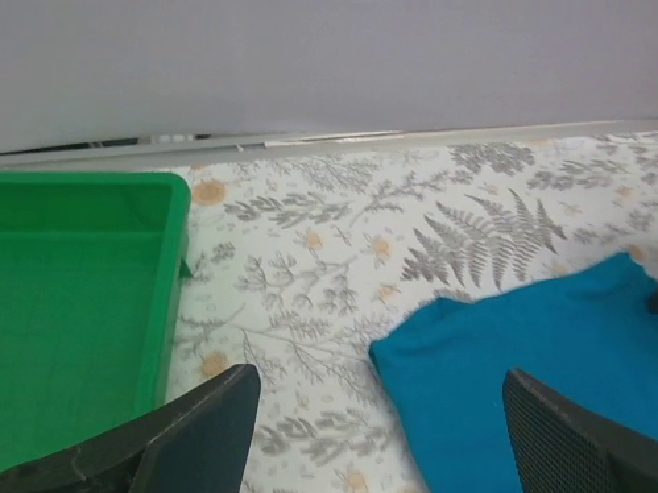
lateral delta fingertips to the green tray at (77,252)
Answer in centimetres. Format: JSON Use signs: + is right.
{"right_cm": -25}
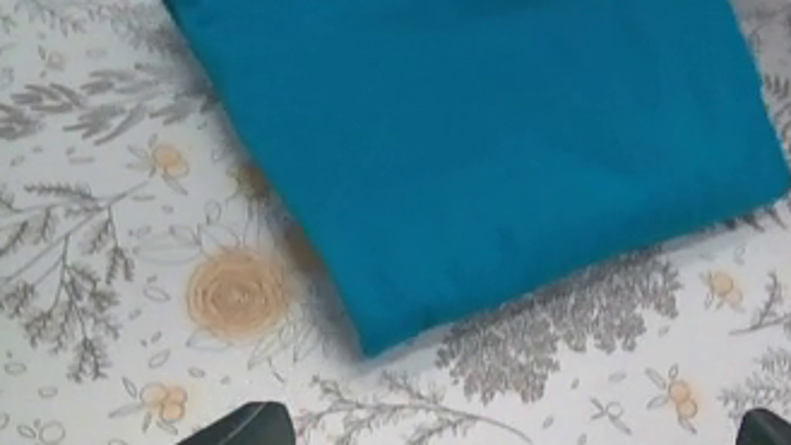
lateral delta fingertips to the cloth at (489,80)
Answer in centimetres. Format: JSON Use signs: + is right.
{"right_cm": -1}
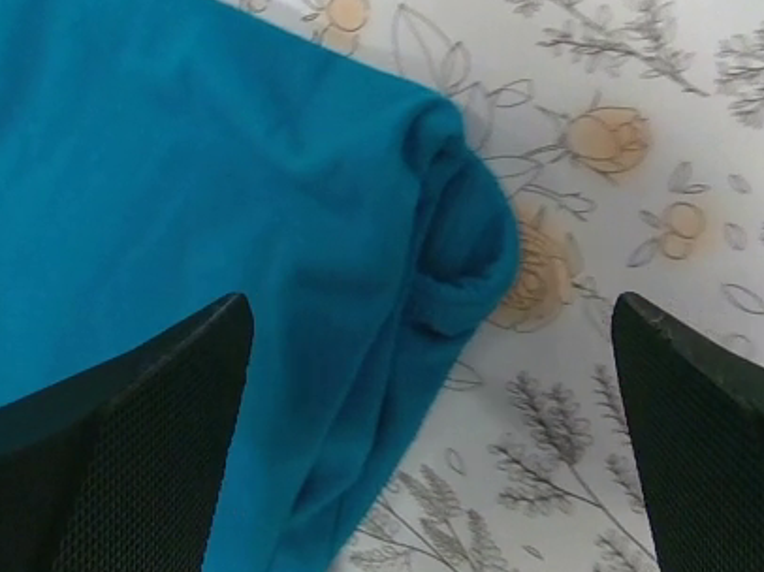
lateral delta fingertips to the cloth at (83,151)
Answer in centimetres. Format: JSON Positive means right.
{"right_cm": -9}
